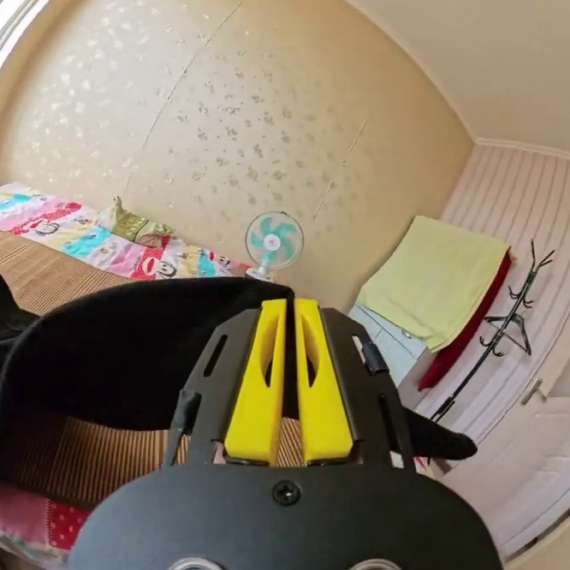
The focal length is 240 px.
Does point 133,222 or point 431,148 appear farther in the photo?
point 431,148

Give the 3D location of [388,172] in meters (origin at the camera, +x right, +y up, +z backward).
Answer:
(0.897, 1.004, -1.890)

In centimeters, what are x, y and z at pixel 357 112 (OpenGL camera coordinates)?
(56.4, 138.1, -160.0)

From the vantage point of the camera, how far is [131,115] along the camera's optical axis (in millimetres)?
1224

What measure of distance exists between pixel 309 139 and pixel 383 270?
133.4 centimetres

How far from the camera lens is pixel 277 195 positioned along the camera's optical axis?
1.768 meters

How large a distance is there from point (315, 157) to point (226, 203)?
76.0 cm

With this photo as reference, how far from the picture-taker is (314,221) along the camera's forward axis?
1.932 m

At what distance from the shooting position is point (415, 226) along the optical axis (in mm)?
2077

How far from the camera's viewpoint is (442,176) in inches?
78.85

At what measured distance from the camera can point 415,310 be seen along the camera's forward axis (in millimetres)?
1755

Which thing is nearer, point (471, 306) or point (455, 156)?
point (471, 306)

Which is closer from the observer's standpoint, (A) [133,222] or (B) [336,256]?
(A) [133,222]

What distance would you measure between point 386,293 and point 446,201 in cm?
126.3

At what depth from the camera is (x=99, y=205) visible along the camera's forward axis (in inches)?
54.81

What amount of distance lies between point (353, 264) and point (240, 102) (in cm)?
164.4

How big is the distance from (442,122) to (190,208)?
7.907ft

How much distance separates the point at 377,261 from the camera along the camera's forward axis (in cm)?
225.2

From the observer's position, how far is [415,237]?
2029 mm

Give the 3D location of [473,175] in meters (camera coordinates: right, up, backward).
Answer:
(1.867, 1.146, -1.830)

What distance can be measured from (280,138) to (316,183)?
0.444m
